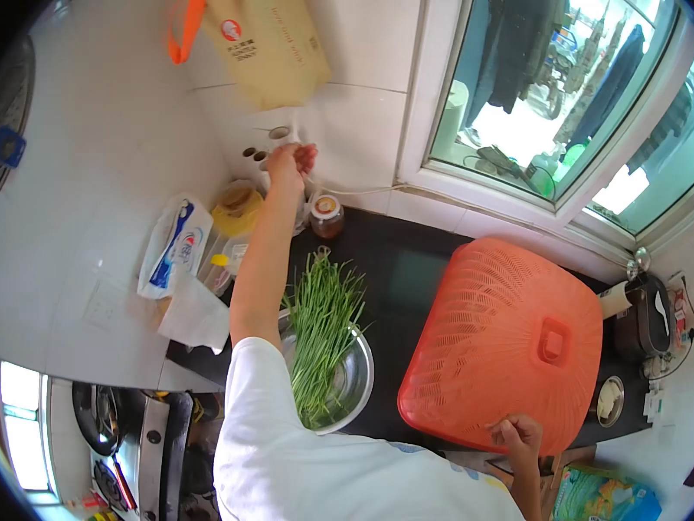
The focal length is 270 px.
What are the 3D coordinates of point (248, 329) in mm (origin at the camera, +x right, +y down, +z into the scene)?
(-129, 88, 320)

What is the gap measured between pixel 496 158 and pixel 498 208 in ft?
0.712

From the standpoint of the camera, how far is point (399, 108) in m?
0.433

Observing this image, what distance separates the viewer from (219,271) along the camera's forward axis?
2.101ft

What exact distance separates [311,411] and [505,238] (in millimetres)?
672

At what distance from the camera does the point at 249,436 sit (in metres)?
0.181

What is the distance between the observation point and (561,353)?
1.314 feet

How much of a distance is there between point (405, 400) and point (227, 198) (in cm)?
69.3

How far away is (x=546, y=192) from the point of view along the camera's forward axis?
2.070 feet

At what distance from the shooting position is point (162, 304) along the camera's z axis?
1.667ft

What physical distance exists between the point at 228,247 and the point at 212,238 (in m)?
0.054

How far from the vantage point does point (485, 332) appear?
448 mm

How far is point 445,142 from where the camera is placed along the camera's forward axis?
1.894 ft

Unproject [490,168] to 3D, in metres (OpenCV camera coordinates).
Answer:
(0.396, -0.258, 0.631)

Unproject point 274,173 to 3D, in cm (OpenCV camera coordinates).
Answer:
(-11.9, -14.1, 40.8)

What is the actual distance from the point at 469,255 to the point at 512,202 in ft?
0.594

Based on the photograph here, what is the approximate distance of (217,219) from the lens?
2.197 feet
